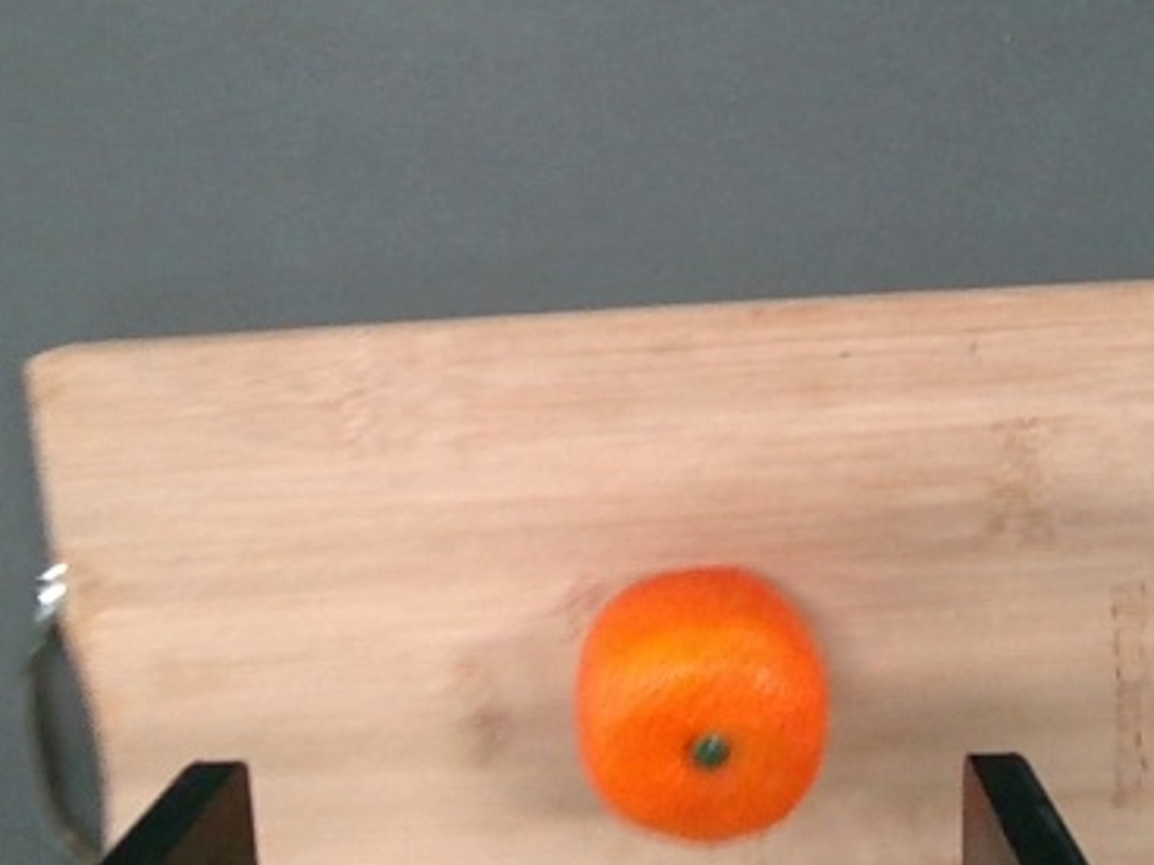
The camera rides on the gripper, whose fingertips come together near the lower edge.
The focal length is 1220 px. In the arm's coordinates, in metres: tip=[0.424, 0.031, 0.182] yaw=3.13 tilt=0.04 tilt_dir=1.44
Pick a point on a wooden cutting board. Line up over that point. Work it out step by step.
Wooden cutting board: pixel (343, 543)
Going straight down, the gripper lands at: (656, 518)
Offset right in the image: about -0.089 m
Offset up in the image: about -0.005 m
Image right, in the arm's axes = (cos(yaw), sin(yaw)) = (cos(3.13), sin(3.13)) = (-1.000, 0.012)
Image up, in the arm's axes = (-sin(yaw), cos(yaw)) = (-0.012, -1.000)
Move = offset right * image right + offset up * image up = -0.089 * (-1.000, 0.012) + (-0.005) * (-0.012, -1.000) = (0.089, 0.004) m
Goal = tip + move = (0.424, 0.031) + (0.089, 0.004) = (0.513, 0.035) m
Length of the move = sqrt(0.089^2 + 0.004^2) = 0.089 m
Lined up already (within 0.02 m)? 0.089 >= 0.02, so no
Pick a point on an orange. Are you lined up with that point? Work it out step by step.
Orange: pixel (697, 678)
Going straight down, the gripper lands at: (656, 518)
Offset right in the image: about 0.011 m
Offset up in the image: about -0.027 m
Image right, in the arm's axes = (cos(yaw), sin(yaw)) = (cos(3.13), sin(3.13)) = (-1.000, 0.012)
Image up, in the arm's axes = (-sin(yaw), cos(yaw)) = (-0.012, -1.000)
Move = offset right * image right + offset up * image up = 0.011 * (-1.000, 0.012) + (-0.027) * (-0.012, -1.000) = (-0.011, 0.027) m
Goal = tip + move = (0.424, 0.031) + (-0.011, 0.027) = (0.413, 0.058) m
Length of the move = sqrt((-0.011)^2 + 0.027^2) = 0.029 m
Lined up (within 0.02 m)? 0.029 >= 0.02, so no
